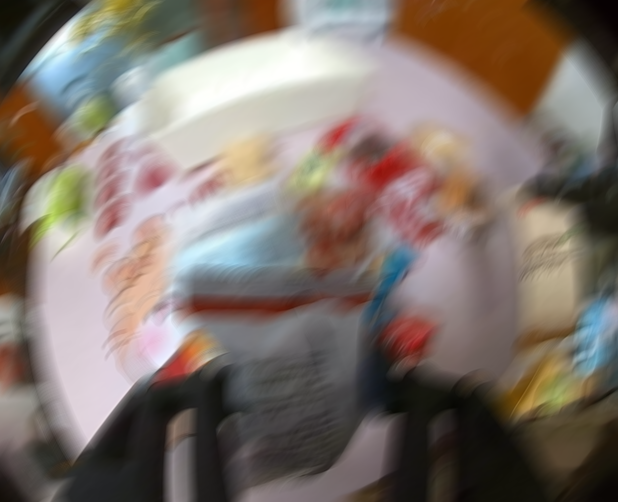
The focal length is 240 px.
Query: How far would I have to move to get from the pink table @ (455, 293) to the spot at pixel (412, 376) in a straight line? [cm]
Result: 20.6
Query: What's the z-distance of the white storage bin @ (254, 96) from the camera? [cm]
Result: 21.9
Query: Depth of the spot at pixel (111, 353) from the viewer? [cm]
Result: 21.4
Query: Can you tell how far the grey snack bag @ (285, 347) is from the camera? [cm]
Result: 7.9
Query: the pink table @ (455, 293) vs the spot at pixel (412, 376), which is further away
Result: pink table @ (455, 293)
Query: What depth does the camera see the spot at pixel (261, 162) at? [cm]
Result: 26.1
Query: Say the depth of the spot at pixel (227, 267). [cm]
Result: 21.8
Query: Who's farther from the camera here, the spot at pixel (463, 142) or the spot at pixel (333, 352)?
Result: spot at pixel (463, 142)
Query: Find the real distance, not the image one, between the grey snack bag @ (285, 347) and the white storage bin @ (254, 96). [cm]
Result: 26.5
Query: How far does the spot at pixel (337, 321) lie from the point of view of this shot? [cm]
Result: 9.3
